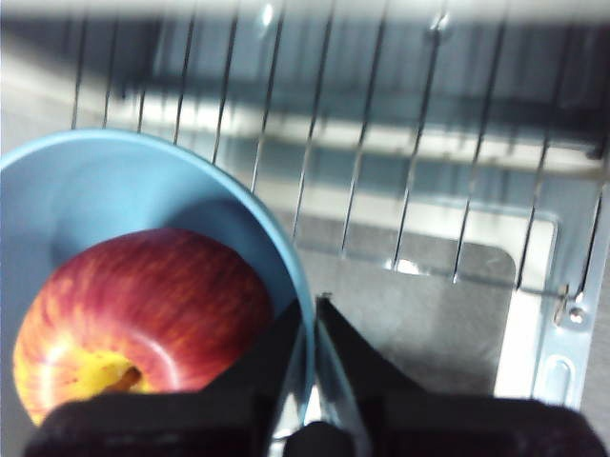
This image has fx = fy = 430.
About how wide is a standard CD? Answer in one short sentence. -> A standard CD is about 12 centimetres wide.
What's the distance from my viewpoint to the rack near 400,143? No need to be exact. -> 26 cm
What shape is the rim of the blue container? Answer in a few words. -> Round
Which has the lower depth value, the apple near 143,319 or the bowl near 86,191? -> The apple
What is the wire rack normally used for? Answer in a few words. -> Holding things up
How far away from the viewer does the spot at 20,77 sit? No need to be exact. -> 21 cm
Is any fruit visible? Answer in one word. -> Yes
